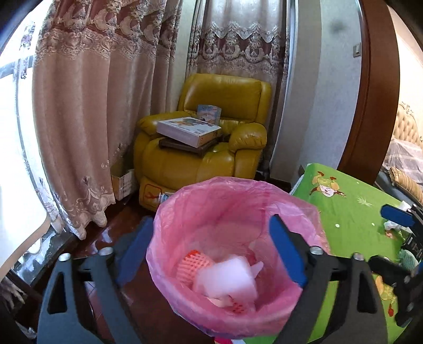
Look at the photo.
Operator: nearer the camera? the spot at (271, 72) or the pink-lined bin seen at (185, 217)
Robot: The pink-lined bin seen at (185, 217).
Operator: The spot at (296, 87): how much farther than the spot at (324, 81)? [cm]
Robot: 23.7 centimetres.
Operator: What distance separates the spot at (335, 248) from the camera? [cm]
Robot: 20.6 centimetres.
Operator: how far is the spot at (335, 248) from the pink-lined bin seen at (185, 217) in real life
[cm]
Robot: 27.5 centimetres.
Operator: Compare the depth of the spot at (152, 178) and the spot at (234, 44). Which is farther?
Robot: The spot at (234, 44).
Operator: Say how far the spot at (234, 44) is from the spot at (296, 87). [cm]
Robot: 80.0 centimetres.
